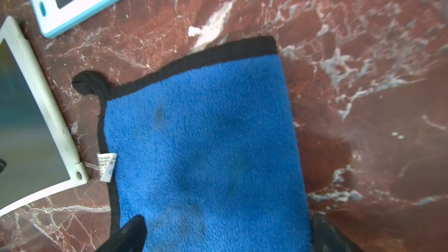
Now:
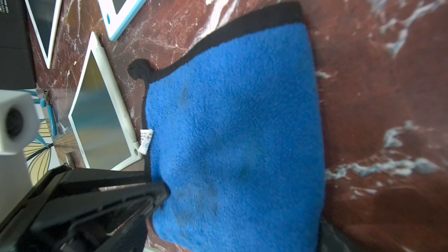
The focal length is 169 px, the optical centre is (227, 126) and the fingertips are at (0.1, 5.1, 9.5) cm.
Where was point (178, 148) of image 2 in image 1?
[156, 171]
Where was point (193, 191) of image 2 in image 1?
[173, 216]
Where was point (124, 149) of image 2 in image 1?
[59, 170]
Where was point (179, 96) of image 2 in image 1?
[152, 116]
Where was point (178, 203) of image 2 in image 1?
[154, 235]
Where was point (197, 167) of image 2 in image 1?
[178, 190]
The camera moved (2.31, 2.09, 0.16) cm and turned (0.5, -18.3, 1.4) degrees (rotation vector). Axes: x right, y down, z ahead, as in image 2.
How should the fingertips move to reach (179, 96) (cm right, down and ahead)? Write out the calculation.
Same point in image 1: (152, 116)
Lens distortion: small
With the camera's turn undone = (152, 116) rotated by (-0.5, 18.3, -1.4) degrees = (210, 119)
Parallax in x = 210 - 179 = 31 px
Pixels from centre = 210 - 227 = -17 px
Depth = (focal length * move right - pixels from centre * move ahead) / parallax = (169 * 2.31 - (-17) * 0.16) / 31 = (390.39 - (-2.72)) / 31 = 393.11 / 31 = 12.7 cm
Right of the camera: about -3.6 cm
Down from the camera: about -2.1 cm
From the fingertips = (right, down, depth) - fingertips = (-3.6, -2.1, 12.7) - (0.1, 5.1, 9.5) = (-3.7, -7.2, 3.2) cm
Between the fingers? no
